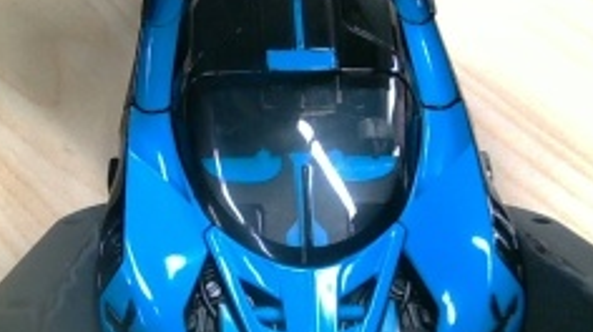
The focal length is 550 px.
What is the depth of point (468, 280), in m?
0.073
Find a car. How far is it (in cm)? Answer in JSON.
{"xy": [312, 298], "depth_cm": 7.2}
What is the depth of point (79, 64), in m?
0.140
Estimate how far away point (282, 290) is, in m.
0.072
